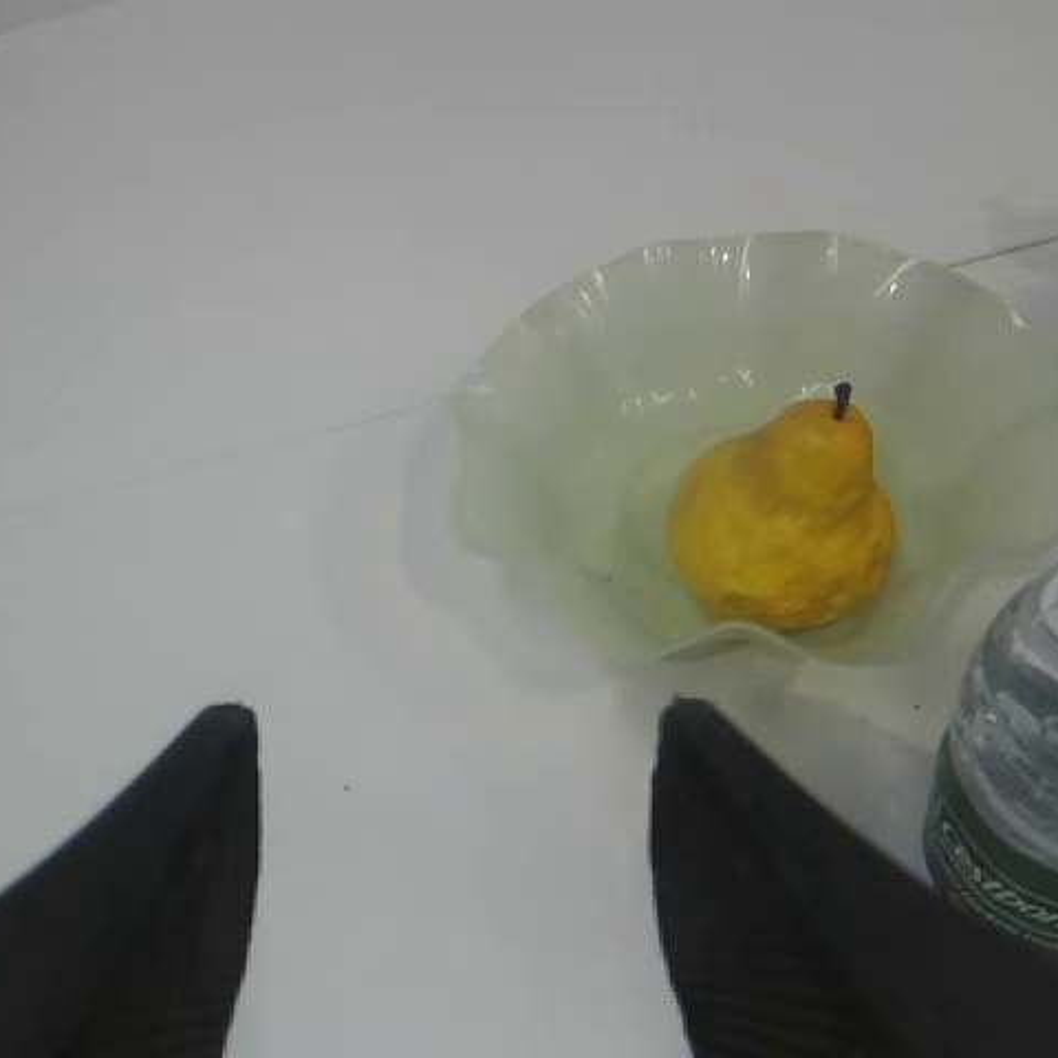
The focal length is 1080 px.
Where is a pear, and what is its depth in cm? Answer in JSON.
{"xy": [783, 519], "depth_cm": 34.6}
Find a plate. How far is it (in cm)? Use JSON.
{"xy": [543, 422], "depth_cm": 44.8}
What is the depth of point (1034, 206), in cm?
52.1
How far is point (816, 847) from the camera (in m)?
0.088
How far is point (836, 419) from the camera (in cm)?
33.6
